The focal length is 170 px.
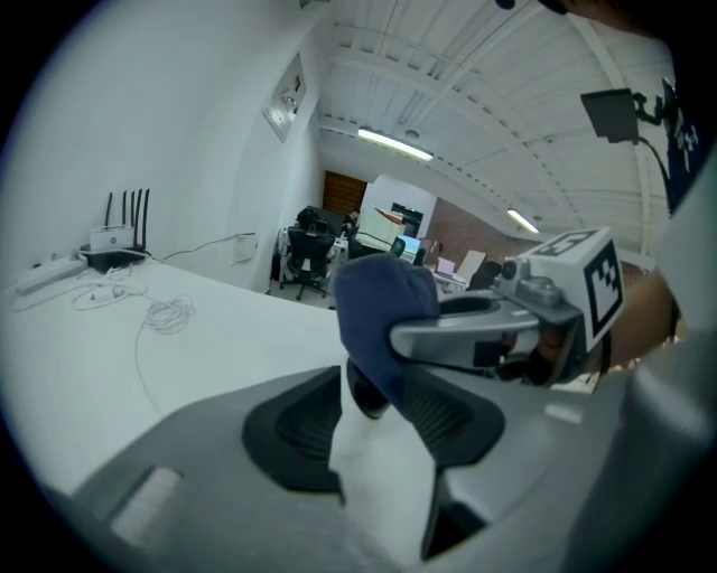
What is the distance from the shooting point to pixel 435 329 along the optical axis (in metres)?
0.097

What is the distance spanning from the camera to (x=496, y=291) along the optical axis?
134 millimetres

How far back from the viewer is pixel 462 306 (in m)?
0.148

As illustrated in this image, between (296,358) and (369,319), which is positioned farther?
(296,358)

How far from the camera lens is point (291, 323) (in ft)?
1.120

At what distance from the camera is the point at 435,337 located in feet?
0.316

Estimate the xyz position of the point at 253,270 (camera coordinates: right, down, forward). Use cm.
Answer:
(-97.8, -12.1, 130.1)

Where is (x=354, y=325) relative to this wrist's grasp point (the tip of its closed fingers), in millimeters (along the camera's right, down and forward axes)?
(-17, -24, 10)

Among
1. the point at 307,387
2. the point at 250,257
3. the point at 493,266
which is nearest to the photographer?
the point at 307,387

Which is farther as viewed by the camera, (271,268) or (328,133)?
(328,133)

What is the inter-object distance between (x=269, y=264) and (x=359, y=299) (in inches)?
73.23

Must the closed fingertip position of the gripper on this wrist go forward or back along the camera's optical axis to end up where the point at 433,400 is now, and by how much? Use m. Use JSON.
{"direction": "back", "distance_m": 0.029}

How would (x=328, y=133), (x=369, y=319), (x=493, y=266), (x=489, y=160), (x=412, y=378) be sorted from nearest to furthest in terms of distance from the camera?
1. (x=412, y=378)
2. (x=369, y=319)
3. (x=493, y=266)
4. (x=489, y=160)
5. (x=328, y=133)

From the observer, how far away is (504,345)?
0.083 m

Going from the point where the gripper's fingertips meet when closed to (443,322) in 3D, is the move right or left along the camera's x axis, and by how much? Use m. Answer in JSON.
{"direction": "right", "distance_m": 0.041}

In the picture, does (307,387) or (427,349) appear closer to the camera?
(307,387)

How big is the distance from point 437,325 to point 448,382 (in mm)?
35

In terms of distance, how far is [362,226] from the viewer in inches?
51.10

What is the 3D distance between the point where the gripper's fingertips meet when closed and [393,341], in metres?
0.018

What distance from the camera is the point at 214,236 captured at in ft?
2.367

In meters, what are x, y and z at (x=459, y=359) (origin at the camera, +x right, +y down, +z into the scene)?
(0.058, 0.047, 0.092)

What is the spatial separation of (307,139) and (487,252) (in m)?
5.736

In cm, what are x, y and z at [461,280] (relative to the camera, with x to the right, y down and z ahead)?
(148.8, -6.0, 246.3)

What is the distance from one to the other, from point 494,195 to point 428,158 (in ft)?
7.281

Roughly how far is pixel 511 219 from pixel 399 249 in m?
4.594

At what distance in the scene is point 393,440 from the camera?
16.5 centimetres

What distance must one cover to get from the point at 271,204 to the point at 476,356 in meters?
1.696
